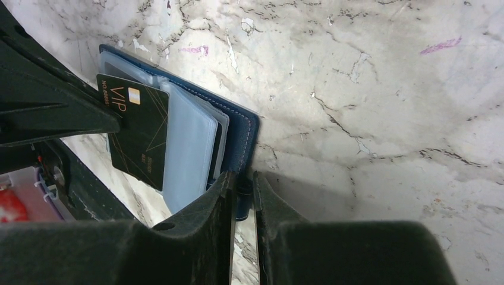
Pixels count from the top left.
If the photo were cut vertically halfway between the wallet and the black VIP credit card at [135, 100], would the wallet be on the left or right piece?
Right.
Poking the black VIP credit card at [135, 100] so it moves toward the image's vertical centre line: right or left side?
Left.
